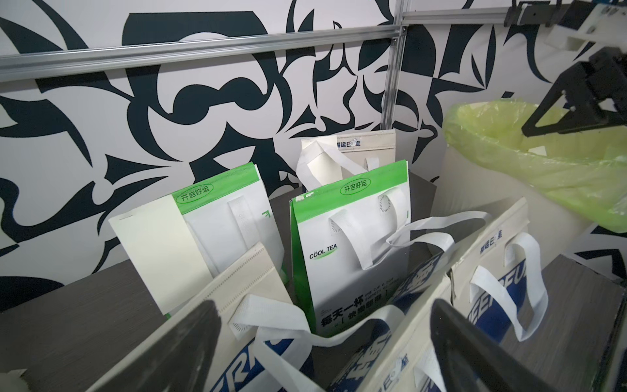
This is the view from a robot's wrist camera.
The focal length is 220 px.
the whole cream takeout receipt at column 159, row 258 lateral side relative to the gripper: left
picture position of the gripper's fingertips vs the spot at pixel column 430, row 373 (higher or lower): higher
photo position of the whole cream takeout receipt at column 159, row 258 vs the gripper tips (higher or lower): higher
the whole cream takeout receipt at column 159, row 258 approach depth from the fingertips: 15.5 cm
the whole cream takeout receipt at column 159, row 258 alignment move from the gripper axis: left: 21.0 cm, down: 11.8 cm
